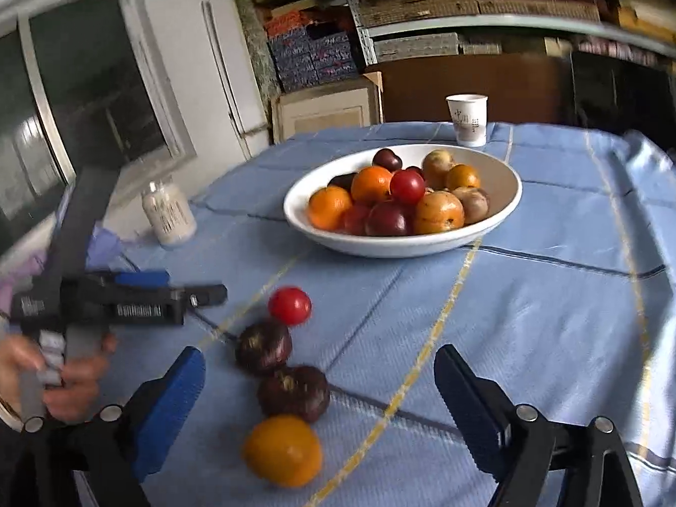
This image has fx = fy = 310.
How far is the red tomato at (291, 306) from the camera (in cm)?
22.7
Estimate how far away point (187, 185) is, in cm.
138.8
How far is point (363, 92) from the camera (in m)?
1.269
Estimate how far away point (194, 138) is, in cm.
135.6
